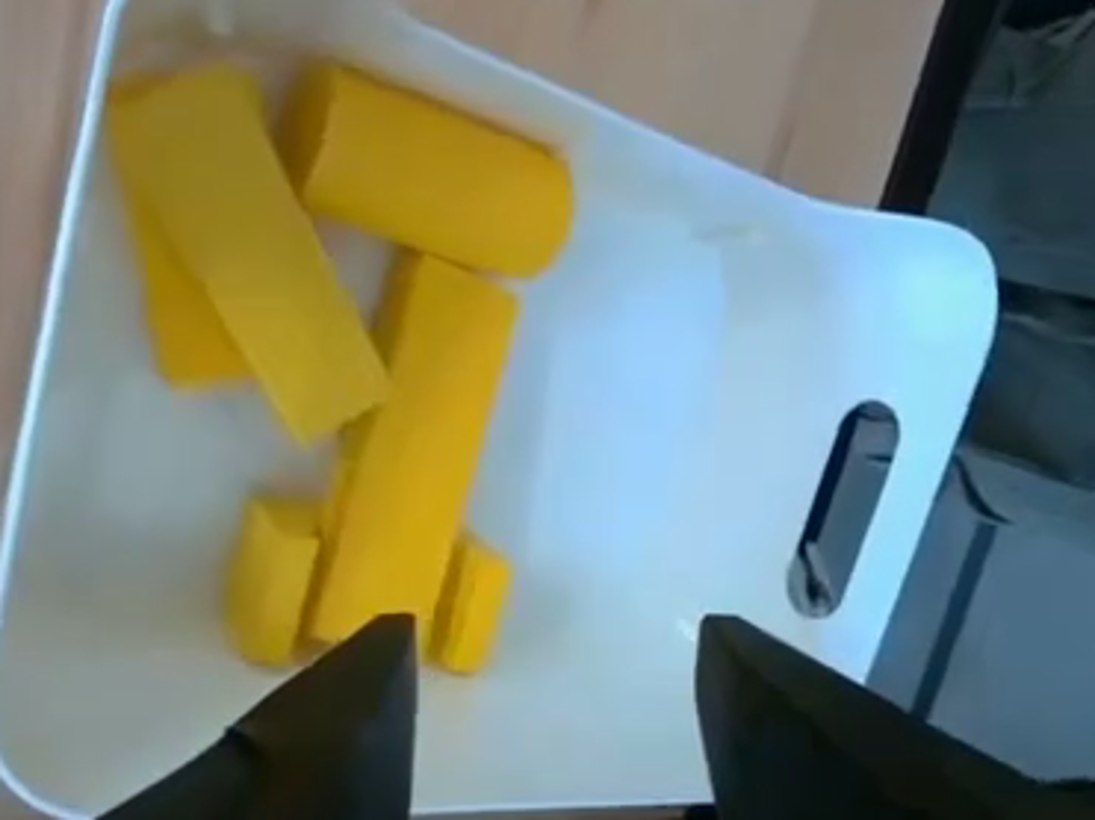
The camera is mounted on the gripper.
Give me the range from the camera to the short yellow rectangular block at pixel (278, 538).
a. 212 mm b. 110 mm c. 406 mm d. 779 mm
a
Pick the nearer of the white bin and the yellow bar at pixel (450, 311).
a. the yellow bar b. the white bin
a
how long is the thing, the short yellow rectangular block at pixel (278, 538)
a. 61 mm b. 99 mm c. 160 mm d. 38 mm
d
